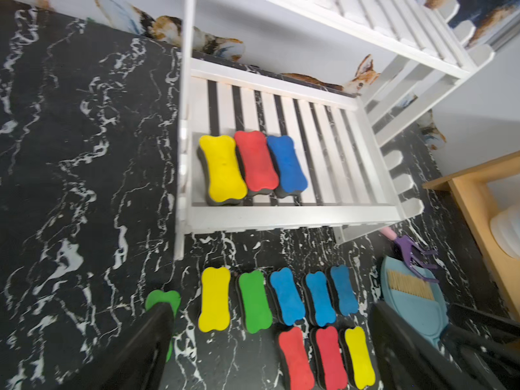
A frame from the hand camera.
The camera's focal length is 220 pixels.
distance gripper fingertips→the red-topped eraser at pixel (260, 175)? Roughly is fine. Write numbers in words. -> fifteen centimetres
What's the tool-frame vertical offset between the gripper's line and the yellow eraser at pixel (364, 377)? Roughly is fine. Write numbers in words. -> twenty-nine centimetres down
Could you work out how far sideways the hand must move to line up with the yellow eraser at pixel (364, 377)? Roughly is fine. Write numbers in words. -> fourteen centimetres right
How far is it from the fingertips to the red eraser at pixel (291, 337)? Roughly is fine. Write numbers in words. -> twenty-five centimetres
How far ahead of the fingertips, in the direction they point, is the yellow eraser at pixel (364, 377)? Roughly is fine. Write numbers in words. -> eleven centimetres
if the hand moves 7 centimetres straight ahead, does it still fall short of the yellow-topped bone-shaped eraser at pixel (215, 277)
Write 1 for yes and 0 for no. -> 1
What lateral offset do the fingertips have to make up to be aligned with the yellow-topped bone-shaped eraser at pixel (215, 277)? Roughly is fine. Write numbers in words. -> eight centimetres left
